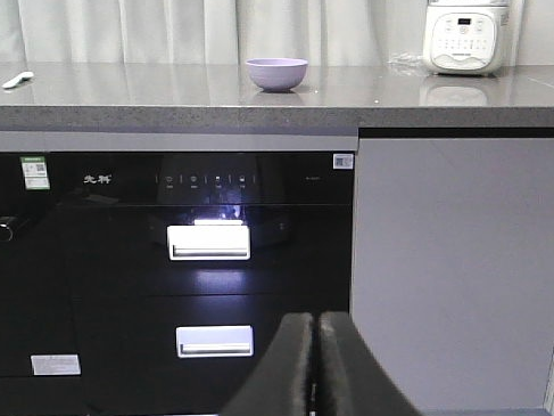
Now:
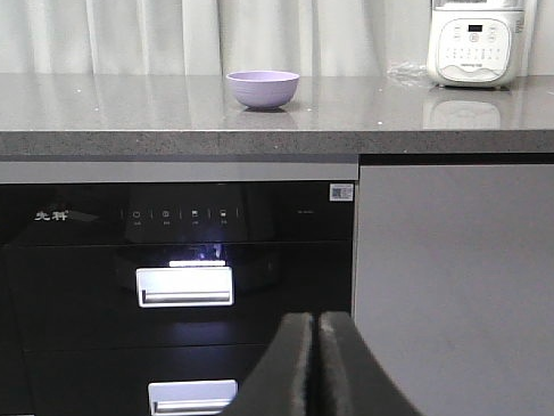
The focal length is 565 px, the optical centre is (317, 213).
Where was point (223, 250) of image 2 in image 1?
[242, 211]
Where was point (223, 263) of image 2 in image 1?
[241, 223]
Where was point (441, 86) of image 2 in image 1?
[435, 73]
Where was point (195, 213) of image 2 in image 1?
[218, 178]
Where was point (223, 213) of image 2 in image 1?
[242, 179]
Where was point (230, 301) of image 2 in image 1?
[247, 256]
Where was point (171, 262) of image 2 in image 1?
[197, 221]
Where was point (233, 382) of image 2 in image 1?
[249, 328]
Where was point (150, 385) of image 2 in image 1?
[178, 329]
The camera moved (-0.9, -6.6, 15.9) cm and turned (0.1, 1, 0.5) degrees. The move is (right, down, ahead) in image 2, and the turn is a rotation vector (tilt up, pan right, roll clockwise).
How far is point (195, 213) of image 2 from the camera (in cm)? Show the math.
Same point in image 1: (218, 178)
Lens distortion: small
With the camera's turn undone = (218, 178) rotated by (-0.1, -1, -0.5) degrees = (208, 180)
Disparity in y = 180 − 213 = -33 px
Pixels from centre = 180 − 213 = -33 px
Depth = (focal length × move down − pixels from centre × move ahead) / disparity = (565 × (-6.6) − (-33) × 15.9) / (-33) = (-3729 − (-524.7)) / (-33) = -3204.3 / (-33) = 97.1 cm
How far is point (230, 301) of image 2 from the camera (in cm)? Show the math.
Same point in image 1: (247, 256)
Lens distortion: small
With the camera's turn undone = (247, 256) rotated by (-0.1, -1, -0.5) degrees = (237, 258)
Disparity in y = 258 − 301 = -43 px
Pixels from centre = 258 − 213 = 45 px
Depth = (focal length × move down − pixels from centre × move ahead) / disparity = (565 × (-6.6) − 45 × 15.9) / (-43) = (-3729 − 715.5) / (-43) = -4444.5 / (-43) = 103.4 cm
